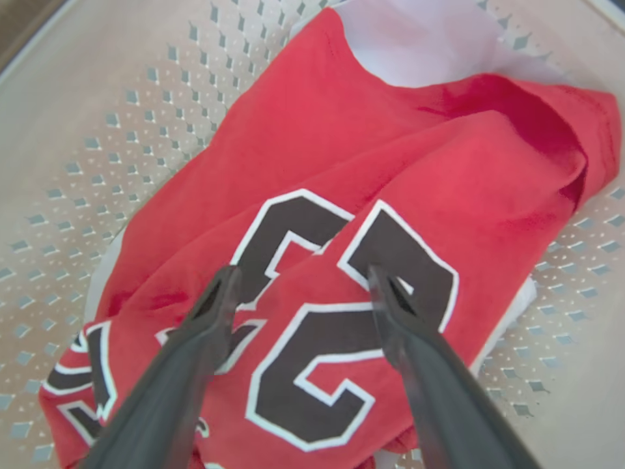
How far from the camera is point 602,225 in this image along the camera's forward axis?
16.1 cm

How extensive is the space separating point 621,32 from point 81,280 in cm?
26.4

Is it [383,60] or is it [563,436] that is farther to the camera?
[383,60]

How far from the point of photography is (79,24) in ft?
0.32

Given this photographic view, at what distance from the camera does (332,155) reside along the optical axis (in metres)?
0.17

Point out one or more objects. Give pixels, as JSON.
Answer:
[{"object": "clothing", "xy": [401, 162]}]

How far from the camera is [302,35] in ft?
0.54

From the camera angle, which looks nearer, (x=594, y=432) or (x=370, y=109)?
(x=594, y=432)

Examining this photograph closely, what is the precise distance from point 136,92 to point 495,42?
0.551 feet

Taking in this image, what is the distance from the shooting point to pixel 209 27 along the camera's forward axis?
5.45 inches

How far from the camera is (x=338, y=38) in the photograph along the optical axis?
17.6 centimetres

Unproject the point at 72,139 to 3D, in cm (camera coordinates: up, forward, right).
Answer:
(3.7, 12.0, -9.4)

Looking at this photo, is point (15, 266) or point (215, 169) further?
point (215, 169)

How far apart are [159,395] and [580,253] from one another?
201 mm

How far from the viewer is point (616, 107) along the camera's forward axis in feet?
0.45

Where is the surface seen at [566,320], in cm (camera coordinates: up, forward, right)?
(-4.2, 15.3, 12.2)

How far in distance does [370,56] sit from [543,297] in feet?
0.54

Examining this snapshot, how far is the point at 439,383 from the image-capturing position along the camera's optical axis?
2.60 inches
